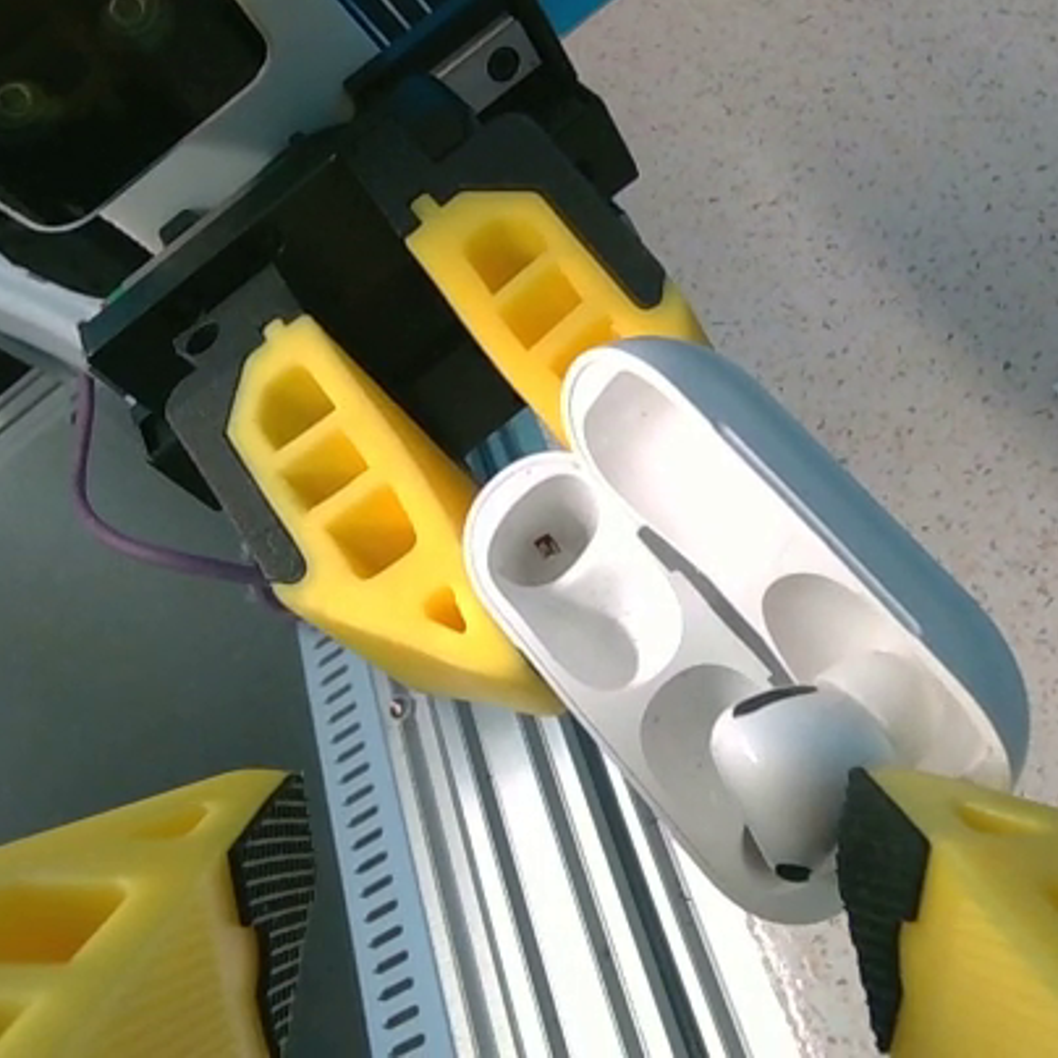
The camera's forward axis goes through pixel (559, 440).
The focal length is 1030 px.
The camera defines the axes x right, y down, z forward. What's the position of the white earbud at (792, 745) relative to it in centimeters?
(2.1, 2.8, 9.4)
